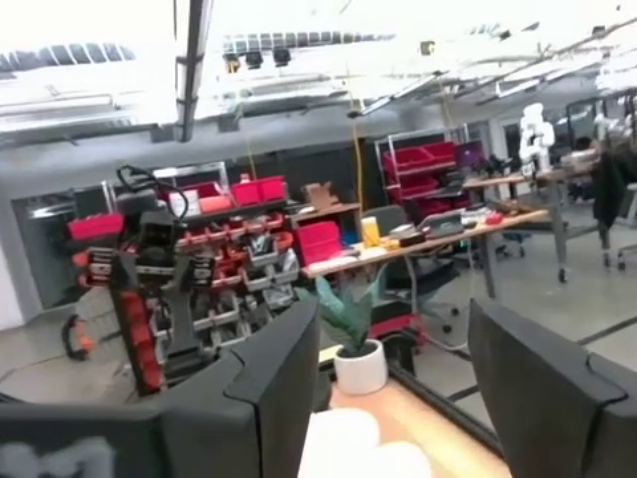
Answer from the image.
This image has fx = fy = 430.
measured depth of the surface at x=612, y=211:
3.534 meters
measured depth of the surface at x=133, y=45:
3.520 meters
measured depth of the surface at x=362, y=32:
4.275 meters
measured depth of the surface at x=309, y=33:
4.164 meters
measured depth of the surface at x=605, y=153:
3.553 meters
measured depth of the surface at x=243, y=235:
2.414 meters
